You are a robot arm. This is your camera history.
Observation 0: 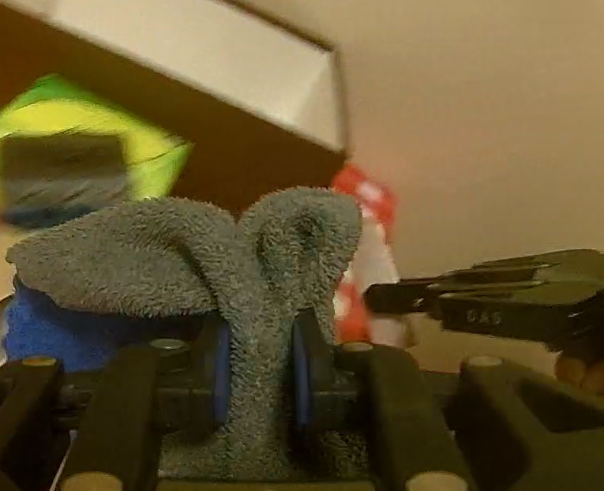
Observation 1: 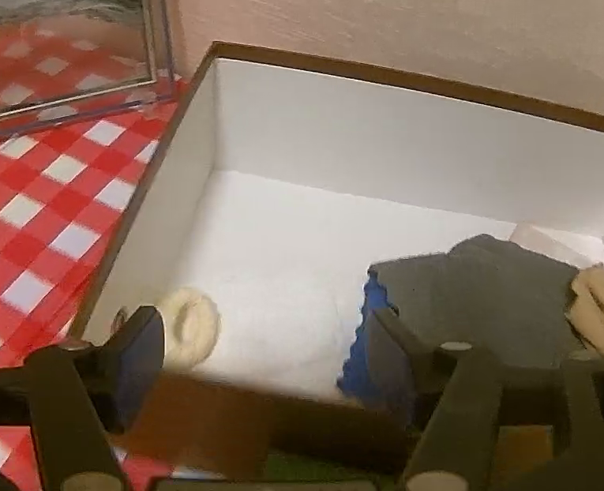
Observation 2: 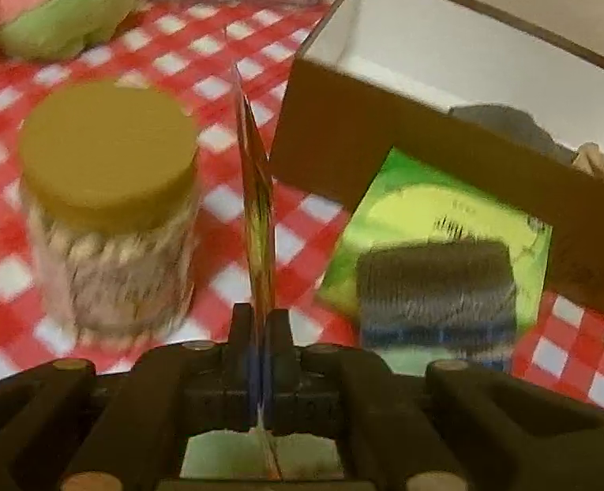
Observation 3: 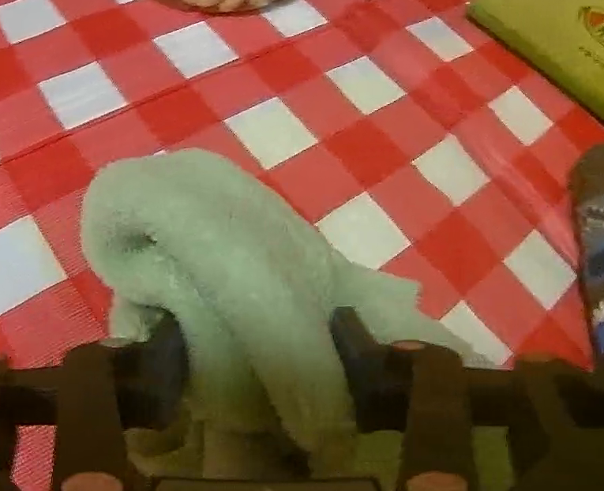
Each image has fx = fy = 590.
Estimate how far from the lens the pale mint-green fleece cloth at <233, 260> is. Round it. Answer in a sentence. The picture puts the pale mint-green fleece cloth at <233, 260> at a depth of 12 centimeters.
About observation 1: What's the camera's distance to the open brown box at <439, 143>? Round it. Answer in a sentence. The estimated depth of the open brown box at <439, 143> from the camera is 41 centimeters.
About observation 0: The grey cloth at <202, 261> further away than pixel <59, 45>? no
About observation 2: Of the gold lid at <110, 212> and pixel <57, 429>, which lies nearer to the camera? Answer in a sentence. Comparing the gold lid at <110, 212> with pixel <57, 429>, the nearer to the camera is pixel <57, 429>.
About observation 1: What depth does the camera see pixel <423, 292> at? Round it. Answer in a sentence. Pixel <423, 292> lies at roughly 33 centimeters from the camera.
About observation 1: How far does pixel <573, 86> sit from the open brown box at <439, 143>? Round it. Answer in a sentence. Between the open brown box at <439, 143> and pixel <573, 86>, the distance is 11 centimeters.
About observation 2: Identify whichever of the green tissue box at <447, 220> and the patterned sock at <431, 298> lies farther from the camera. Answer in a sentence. Out of the green tissue box at <447, 220> and the patterned sock at <431, 298>, the one further from the camera is the green tissue box.
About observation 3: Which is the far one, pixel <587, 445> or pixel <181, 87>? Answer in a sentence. Of pixel <587, 445> and pixel <181, 87>, the one farther from the camera is pixel <181, 87>.
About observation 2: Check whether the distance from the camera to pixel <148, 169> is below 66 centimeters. yes
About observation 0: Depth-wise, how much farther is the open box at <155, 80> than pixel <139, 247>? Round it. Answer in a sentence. How much farther the open box at <155, 80> is than pixel <139, 247> from the camera: 29 centimeters.
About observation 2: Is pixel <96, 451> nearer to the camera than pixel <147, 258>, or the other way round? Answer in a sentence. Weighing pixel <147, 258> against pixel <96, 451> for camera distance, the nearer is pixel <96, 451>.
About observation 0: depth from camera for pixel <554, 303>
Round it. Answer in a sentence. Looking through the camera, pixel <554, 303> is about 28 centimeters away.
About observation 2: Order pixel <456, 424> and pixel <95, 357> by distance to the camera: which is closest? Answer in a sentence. Depth-wise, of pixel <456, 424> and pixel <95, 357>, the nearer is pixel <456, 424>.
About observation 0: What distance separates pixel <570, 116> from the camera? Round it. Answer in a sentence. Pixel <570, 116> has a depth from the camera of 63 centimeters.
